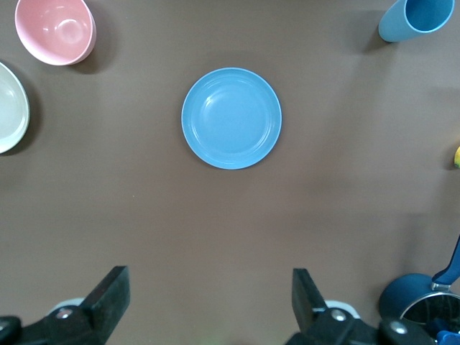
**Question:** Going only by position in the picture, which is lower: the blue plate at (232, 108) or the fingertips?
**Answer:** The fingertips are lower in the picture.

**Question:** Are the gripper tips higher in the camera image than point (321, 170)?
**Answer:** No.

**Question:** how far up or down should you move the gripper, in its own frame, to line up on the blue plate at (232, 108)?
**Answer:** The gripper should go 14.5 cm up.

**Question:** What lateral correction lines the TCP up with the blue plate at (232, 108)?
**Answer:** Roughly 1.6 cm to the right.

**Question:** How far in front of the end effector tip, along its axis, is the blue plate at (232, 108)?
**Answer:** I'd say 42.2 cm.

